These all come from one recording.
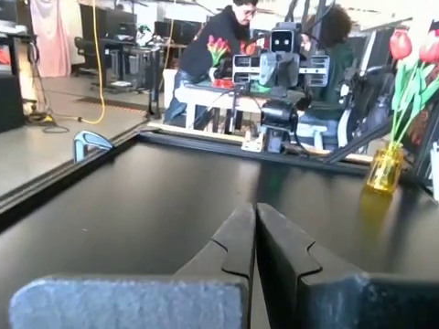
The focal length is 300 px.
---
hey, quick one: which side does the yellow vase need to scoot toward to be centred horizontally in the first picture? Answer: Left
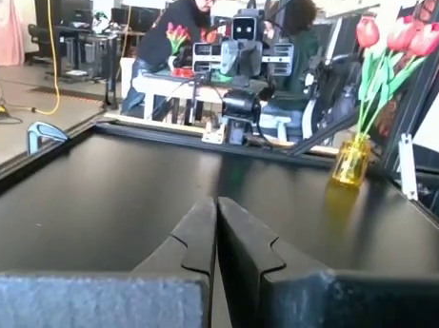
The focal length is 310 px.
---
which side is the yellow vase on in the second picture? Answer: Right
